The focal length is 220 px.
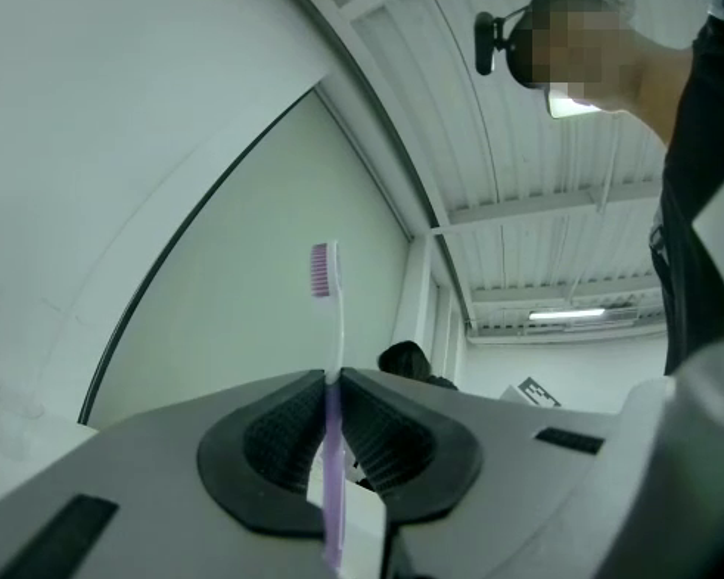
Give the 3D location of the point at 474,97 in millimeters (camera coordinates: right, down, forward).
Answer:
(812, -1258, 1128)

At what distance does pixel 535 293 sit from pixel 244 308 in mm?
3521

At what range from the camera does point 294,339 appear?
89.0cm

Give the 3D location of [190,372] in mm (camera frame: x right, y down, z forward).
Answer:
(-495, 261, 530)

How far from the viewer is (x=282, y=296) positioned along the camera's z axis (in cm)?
84.2

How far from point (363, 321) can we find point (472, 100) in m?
1.665

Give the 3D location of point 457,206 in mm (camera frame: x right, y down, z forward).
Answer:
(957, -787, 2036)

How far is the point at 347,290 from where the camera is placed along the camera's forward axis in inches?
48.24

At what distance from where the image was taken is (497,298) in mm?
3048

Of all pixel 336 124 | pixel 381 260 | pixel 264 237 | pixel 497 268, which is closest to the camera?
pixel 264 237

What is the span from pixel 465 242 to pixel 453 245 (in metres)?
0.297

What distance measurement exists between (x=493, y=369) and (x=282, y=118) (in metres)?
4.621

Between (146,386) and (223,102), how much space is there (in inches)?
33.11

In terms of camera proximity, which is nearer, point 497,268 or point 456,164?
point 456,164

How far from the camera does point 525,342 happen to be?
350.9cm

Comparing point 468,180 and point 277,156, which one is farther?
point 468,180

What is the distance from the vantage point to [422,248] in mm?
2011

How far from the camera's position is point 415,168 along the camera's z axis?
5.625 ft

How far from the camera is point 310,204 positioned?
98.2 cm

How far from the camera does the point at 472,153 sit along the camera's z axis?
4.966ft

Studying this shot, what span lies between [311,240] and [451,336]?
2849mm

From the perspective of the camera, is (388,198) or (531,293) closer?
(388,198)

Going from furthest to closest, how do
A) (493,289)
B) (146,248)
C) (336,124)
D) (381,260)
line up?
(493,289), (381,260), (336,124), (146,248)
